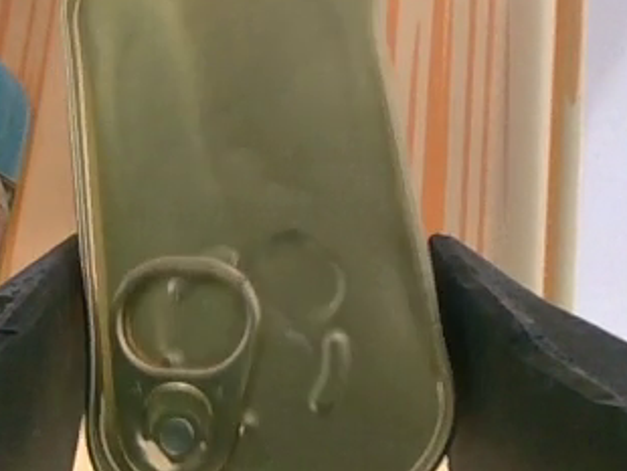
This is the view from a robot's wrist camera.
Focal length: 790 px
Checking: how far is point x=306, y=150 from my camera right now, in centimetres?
About 12.1 cm.
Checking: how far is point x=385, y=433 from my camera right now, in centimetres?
About 11.6 cm.
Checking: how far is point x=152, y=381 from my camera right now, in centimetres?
About 11.6 cm.
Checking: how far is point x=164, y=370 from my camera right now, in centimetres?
About 11.6 cm.
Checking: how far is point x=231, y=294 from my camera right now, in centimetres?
About 11.8 cm.
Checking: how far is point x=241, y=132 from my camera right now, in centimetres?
About 12.1 cm.
